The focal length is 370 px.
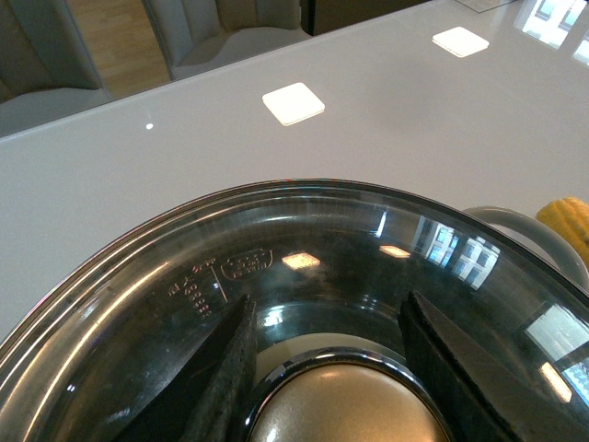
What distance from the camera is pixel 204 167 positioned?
15.90 inches

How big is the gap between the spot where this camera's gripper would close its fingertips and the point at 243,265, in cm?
9.2

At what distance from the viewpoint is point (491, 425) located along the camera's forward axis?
0.200ft

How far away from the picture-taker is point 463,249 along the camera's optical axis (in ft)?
0.57

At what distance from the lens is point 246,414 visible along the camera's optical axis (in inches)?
2.90

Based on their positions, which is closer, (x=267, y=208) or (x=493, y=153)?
(x=267, y=208)

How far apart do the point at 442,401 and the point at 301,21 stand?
1352 millimetres

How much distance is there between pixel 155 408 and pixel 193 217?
128 mm

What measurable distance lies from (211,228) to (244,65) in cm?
40.6

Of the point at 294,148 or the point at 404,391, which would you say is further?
the point at 294,148

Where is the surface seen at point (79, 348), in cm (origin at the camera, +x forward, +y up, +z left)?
(15.2, -5.1, 8.9)

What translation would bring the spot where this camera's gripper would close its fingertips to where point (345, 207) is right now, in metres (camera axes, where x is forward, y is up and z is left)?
(0.085, 0.031, -0.017)

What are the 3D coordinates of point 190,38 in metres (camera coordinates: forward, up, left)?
(1.101, 0.569, 0.314)

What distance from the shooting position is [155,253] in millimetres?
175

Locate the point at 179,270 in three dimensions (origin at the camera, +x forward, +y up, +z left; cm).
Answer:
(17.8, -2.1, 5.6)

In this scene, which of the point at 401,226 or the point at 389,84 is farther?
the point at 389,84

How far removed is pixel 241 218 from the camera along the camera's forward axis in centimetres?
18.6

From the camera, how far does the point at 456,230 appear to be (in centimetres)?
17.6

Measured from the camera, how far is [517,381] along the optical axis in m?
0.07

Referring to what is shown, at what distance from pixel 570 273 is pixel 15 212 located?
1.527ft

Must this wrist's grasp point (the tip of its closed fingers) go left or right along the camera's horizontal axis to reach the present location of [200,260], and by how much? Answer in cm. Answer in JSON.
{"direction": "left", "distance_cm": 5.5}

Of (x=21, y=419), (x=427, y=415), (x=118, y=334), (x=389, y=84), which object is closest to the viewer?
(x=427, y=415)

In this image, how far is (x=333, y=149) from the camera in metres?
0.42

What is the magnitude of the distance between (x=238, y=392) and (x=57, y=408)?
11.2cm

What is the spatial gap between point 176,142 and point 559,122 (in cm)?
46.0

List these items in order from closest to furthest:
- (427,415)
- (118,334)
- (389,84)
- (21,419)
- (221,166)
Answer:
(427,415) < (21,419) < (118,334) < (221,166) < (389,84)

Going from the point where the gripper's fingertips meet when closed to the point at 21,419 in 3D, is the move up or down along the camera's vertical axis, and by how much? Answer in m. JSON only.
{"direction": "down", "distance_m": 0.047}
